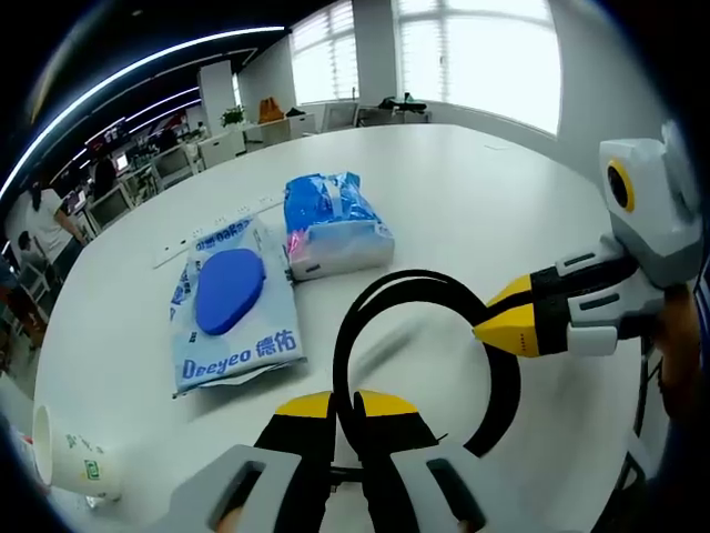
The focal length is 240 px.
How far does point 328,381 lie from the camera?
0.511 feet

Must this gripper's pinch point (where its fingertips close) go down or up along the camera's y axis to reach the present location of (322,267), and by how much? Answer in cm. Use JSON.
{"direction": "up", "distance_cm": 6.4}

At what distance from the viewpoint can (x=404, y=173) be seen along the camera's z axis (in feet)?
1.44

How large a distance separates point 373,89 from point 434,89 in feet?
2.57

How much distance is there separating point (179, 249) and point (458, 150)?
0.82 metres

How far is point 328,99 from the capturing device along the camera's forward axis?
2.69m

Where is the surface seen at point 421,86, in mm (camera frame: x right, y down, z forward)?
(697, -1980, 1688)

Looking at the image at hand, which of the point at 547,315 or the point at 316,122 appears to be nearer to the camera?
the point at 547,315

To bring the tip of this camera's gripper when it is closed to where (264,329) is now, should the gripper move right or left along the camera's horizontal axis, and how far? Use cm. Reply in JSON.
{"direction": "left", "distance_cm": 6.4}

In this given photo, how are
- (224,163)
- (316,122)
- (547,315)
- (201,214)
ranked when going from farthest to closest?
(316,122), (224,163), (201,214), (547,315)

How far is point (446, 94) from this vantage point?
1.56 metres

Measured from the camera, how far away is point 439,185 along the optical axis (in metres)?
0.39

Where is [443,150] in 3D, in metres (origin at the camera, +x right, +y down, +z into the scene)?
(0.287, -0.413, 0.619)

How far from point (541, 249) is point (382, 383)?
0.969ft

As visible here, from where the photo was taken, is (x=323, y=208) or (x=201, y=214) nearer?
(x=323, y=208)

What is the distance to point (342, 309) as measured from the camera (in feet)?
0.66

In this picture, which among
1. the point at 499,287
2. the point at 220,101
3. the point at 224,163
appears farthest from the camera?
the point at 220,101

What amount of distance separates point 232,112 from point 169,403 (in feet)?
12.23

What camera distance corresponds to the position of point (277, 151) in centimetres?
69.1

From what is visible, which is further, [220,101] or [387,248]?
[220,101]

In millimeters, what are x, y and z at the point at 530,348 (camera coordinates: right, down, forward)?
(105, 39, 105)

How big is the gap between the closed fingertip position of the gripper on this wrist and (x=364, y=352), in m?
0.05

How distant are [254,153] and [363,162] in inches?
19.47

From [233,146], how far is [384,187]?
270.5 centimetres

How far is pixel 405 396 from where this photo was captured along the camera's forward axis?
0.474 feet

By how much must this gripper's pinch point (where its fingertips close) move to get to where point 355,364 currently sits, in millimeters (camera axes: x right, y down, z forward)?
(5, 11, 40)

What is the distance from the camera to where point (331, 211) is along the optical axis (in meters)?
0.22
